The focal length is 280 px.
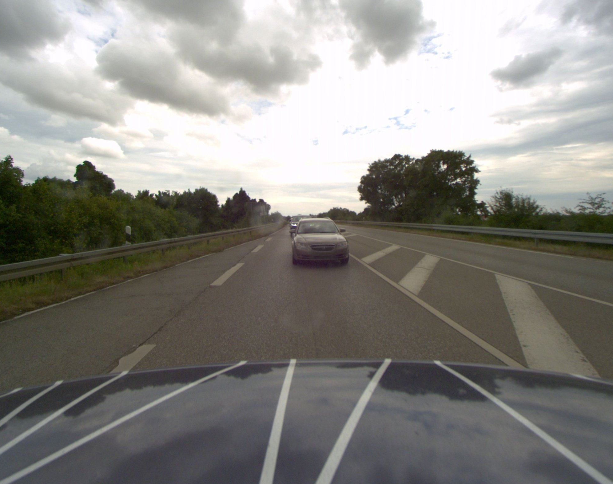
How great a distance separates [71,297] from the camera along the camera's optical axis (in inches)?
229

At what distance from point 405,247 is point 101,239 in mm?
18176

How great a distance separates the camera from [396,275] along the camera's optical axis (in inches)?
305

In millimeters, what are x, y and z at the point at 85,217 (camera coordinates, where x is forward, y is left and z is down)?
(17110, 14136, -1569)

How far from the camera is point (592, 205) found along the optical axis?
1229 centimetres

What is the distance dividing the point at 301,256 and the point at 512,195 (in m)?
13.8

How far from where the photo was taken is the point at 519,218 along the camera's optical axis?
14923mm

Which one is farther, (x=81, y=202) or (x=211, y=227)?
(x=211, y=227)

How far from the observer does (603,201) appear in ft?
39.5

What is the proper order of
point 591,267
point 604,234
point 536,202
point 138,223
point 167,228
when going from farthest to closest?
point 167,228 → point 138,223 → point 536,202 → point 604,234 → point 591,267

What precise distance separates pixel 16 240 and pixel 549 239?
24.6 metres

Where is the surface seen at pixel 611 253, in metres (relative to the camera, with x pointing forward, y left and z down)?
(10.59, -10.87, 0.36)

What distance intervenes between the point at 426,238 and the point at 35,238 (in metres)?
22.2

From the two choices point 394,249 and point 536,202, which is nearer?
point 394,249

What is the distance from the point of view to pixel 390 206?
37616mm

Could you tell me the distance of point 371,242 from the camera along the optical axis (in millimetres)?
16411

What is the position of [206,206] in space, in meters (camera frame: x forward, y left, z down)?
(53.87, 19.78, -6.93)

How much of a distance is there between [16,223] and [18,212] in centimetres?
59

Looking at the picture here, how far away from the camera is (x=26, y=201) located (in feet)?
47.5

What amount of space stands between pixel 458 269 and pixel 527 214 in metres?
9.50

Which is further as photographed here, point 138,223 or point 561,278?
point 138,223

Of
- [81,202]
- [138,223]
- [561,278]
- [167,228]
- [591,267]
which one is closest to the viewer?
[561,278]

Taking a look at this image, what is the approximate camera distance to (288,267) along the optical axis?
912 centimetres
